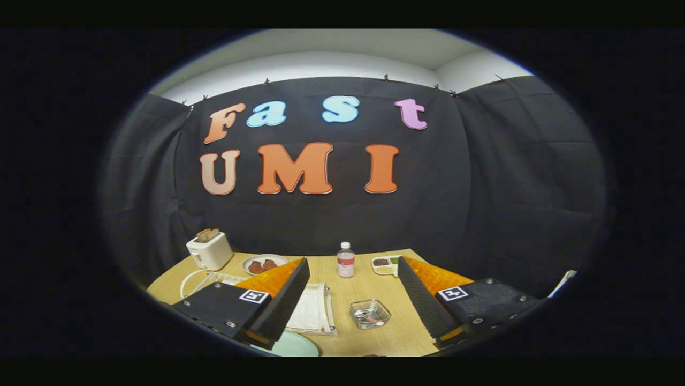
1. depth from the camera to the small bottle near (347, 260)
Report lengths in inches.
It's roughly 21.8 in from the lens.
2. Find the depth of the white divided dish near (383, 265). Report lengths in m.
It's 0.664 m away.
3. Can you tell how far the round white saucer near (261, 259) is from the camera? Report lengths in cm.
Roughly 65.3 cm.
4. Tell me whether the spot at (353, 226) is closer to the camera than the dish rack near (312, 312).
no
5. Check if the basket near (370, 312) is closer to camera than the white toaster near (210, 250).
yes
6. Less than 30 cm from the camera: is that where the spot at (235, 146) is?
no
